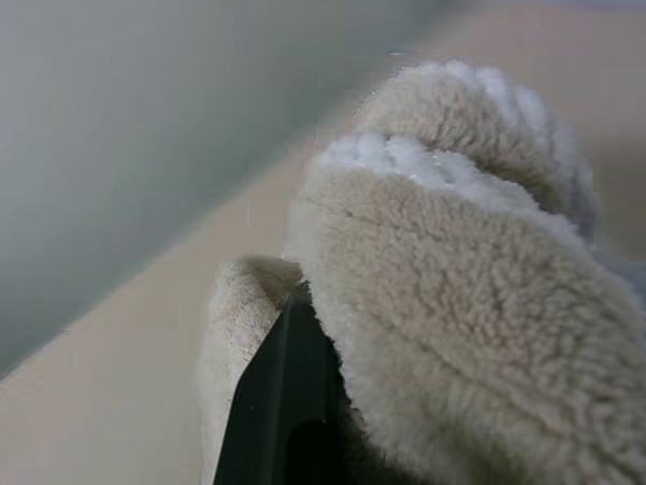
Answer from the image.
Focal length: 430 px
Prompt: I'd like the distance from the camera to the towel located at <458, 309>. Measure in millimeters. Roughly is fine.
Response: 57 millimeters.

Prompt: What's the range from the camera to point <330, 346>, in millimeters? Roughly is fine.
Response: 64 millimeters.

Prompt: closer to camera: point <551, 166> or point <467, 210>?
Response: Point <467, 210>.

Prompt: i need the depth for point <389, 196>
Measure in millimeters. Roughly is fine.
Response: 66 millimeters.

